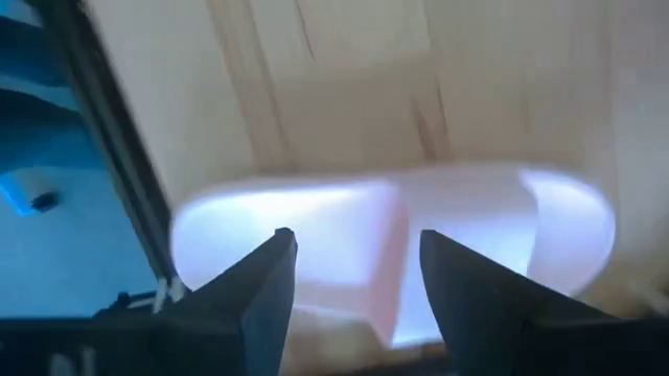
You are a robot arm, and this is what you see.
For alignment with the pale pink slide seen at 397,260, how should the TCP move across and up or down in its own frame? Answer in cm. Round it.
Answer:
right by 2 cm / down by 4 cm
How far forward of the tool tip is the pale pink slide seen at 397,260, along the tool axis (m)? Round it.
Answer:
0.06 m
